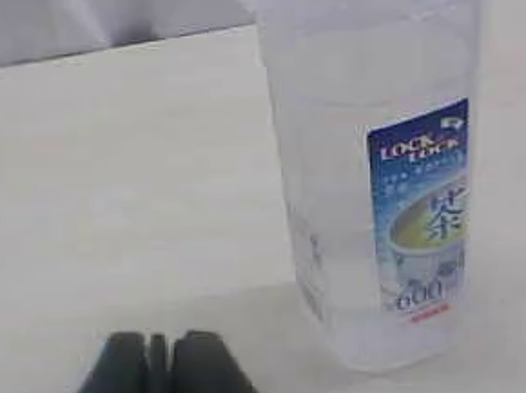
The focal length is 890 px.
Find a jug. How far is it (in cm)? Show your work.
Position in the image: (381, 133)
Opposite edges: (275, 126), (470, 146)
Apparent size = sqrt((470 - 275)^2 + (146 - 126)^2) = 196 px
Physical size: about 6.8 cm
Depth = focal length * physical size / apparent size = 890 * 6.8 / 196 = 30.9 cm
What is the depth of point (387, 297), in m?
0.340
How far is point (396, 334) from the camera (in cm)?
35.3
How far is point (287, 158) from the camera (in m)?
0.332
